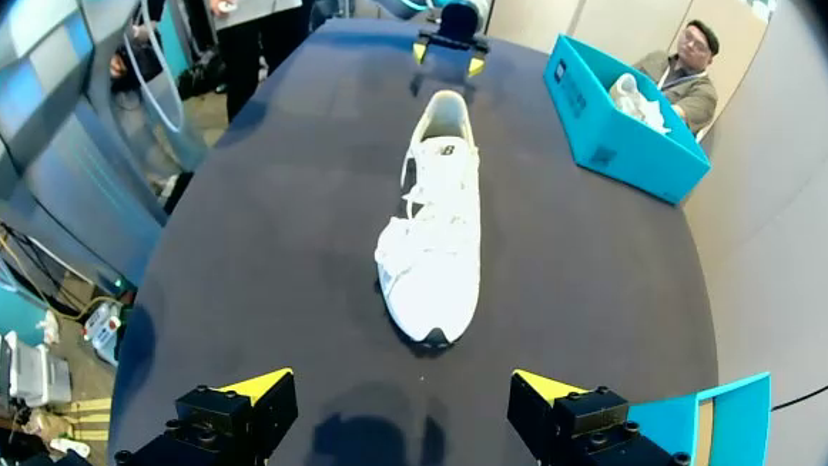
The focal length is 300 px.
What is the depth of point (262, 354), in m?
0.289
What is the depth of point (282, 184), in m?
0.388
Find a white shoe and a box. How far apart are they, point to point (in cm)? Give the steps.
White shoe: pixel (426, 254), depth ≈ 27.3 cm
Box: pixel (613, 144), depth ≈ 39.0 cm
Gap in the image plane ≈ 39.1 cm
Depth gap = 39.0 − 27.3 = 11.7 cm
Distance = √(gap in the image plane² + depth gap²) = √(39.1² + 11.7²) = 40.8 cm
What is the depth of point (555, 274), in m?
0.356
